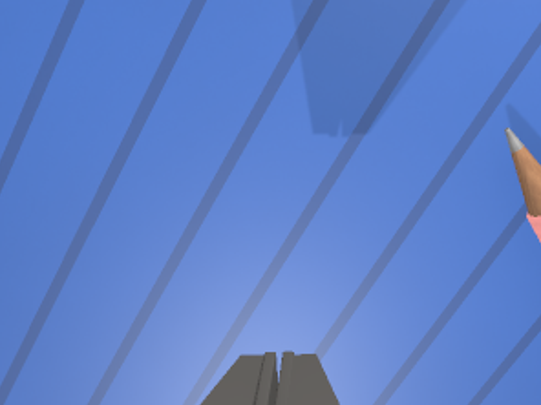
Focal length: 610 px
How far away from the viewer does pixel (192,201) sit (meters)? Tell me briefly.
The distance from the camera to pixel (192,201) is 0.143 meters.
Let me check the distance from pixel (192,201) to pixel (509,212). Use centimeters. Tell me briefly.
The segment joining pixel (192,201) and pixel (509,212) has a length of 7.3 centimeters.
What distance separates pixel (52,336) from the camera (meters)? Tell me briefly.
The depth of pixel (52,336) is 0.159 meters.
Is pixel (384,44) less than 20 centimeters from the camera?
Yes.
